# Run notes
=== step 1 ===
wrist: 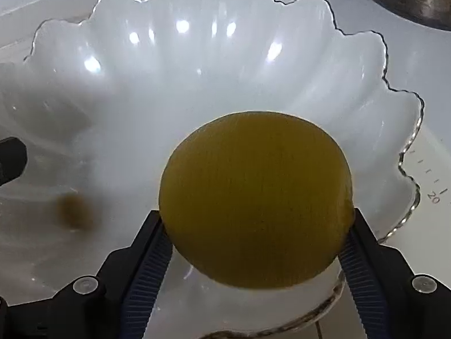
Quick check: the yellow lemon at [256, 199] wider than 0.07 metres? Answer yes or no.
no

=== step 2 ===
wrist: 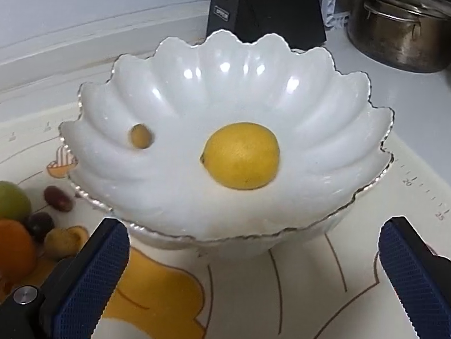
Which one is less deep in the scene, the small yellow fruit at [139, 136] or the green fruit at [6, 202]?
the green fruit

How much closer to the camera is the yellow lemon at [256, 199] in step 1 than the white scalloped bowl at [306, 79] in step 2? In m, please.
0.299 metres

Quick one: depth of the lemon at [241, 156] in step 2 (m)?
0.281 metres

